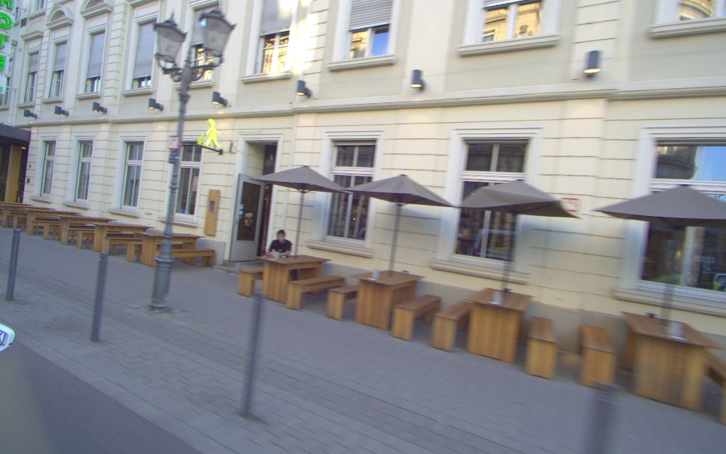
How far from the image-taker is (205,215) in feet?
34.4

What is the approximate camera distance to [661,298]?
5.44 metres

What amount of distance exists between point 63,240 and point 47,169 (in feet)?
23.5

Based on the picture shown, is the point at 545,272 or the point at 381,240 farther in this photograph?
the point at 381,240

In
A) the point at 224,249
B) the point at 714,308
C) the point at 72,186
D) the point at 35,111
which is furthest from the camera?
the point at 35,111

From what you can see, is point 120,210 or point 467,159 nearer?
point 467,159

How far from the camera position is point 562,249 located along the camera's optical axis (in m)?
6.07

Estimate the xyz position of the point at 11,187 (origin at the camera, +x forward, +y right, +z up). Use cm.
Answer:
(1756, -1660, 224)

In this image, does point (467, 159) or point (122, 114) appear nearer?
point (467, 159)

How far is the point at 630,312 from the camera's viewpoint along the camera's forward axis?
5717mm

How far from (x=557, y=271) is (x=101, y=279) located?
833 cm

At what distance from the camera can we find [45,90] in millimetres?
15540

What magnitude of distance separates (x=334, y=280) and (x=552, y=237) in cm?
405

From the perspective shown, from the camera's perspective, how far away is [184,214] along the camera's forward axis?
42.0ft

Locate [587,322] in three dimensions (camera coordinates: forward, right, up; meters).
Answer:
(5.92, 3.54, -1.31)

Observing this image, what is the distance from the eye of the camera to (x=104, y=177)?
13.0 m

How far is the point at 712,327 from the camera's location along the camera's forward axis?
5.24 m

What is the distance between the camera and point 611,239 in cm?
588

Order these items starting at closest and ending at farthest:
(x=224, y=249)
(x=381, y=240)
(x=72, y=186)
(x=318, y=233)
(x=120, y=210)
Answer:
(x=381, y=240), (x=318, y=233), (x=224, y=249), (x=120, y=210), (x=72, y=186)

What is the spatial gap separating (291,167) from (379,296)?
4.31 meters

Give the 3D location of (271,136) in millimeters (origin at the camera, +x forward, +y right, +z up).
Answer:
(9421, -2357, 2455)

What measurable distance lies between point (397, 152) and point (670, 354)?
5.26 m

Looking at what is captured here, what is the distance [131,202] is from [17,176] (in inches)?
398
